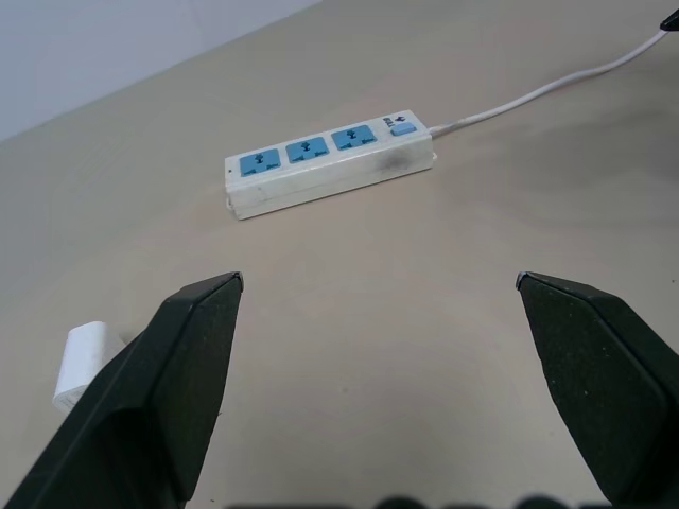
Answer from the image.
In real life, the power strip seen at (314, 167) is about 16.1 cm long.
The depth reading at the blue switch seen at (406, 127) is 33.0 cm.
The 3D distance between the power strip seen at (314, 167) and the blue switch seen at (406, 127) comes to 8.1 cm.
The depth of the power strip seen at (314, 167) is 31.6 cm.
